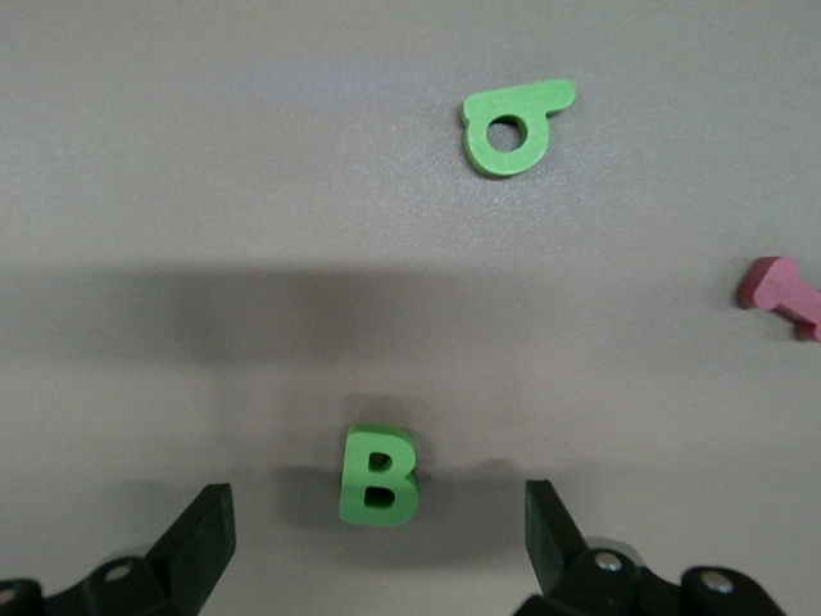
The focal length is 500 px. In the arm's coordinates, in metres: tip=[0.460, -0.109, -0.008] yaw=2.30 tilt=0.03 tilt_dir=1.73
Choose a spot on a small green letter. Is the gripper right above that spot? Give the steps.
Small green letter: pixel (380, 493)
Spot straight below the gripper: (380, 490)
Offset right in the picture: about -0.001 m
Offset up in the picture: about 0.001 m
Picture right, in the arm's axes = (cos(yaw), sin(yaw)) = (cos(2.30), sin(2.30)) = (-0.666, 0.746)
Picture up, in the arm's axes = (-sin(yaw), cos(yaw)) = (-0.746, -0.666)
Move = offset right * picture right + offset up * picture up = -0.001 * (-0.666, 0.746) + 0.001 * (-0.746, -0.666) = (0.000, -0.001) m
Target = tip + move = (0.460, -0.109) + (0.000, -0.001) = (0.460, -0.110) m
Length of the move = sqrt(0.000^2 + (-0.001)^2) = 0.001 m
Lined up (within 0.02 m)? 0.001 < 0.02, so yes
